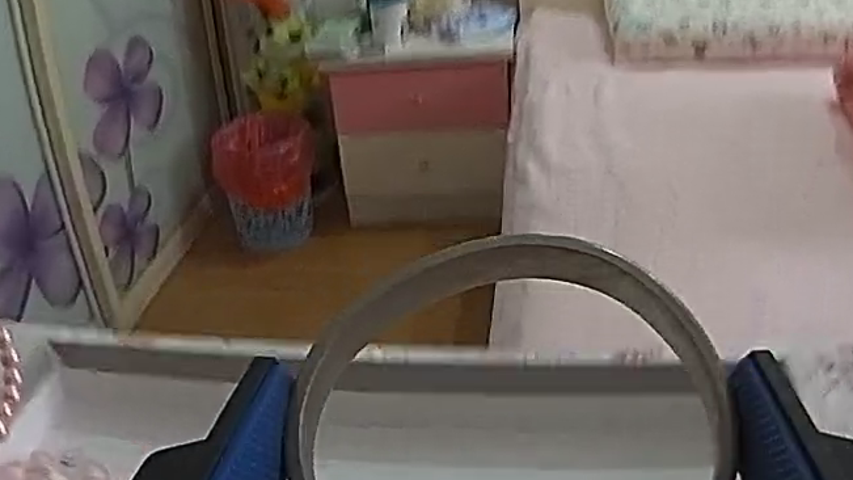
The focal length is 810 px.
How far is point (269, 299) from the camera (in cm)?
180.2
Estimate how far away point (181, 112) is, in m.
2.04
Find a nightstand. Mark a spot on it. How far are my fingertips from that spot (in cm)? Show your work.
Where the fingertips would meet: at (522, 385), depth: about 12.9 cm
Nightstand: at (418, 112), depth: about 197.5 cm
Ahead = object depth - fingertip depth = 197.5 - 12.9 = 184.6 cm
Right of the fingertips: about -23.8 cm
Down from the fingertips: about -15.9 cm
Straight-line distance = sqrt(ahead^2 + right^2 + down^2) = sqrt(184.6^2 + (-23.8)^2 + (-15.9)^2) = 186.8 cm
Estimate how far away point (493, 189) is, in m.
2.03
